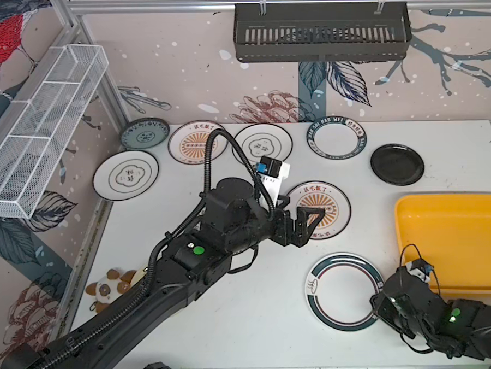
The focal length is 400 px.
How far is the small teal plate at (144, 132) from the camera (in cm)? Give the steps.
Actual span ≈ 14.6 cm
Edge pixels: (120, 141), (167, 123)
Span in pixels = √((167 − 120)² + (141 − 123)²) = 50 px
Depth = focal length × actual span / span in pixels = 400 × 14.6 / 50 = 116.8 cm
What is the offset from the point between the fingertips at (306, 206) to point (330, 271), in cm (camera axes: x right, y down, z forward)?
6.0, 16.9, 15.8
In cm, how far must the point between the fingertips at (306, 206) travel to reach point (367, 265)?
25.9
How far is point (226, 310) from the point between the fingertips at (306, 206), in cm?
32.2
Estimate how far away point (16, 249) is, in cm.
80.1
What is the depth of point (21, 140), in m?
0.760
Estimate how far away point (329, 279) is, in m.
0.907
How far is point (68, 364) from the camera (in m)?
0.415
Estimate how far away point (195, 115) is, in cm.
124.6
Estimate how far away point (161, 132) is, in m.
1.213
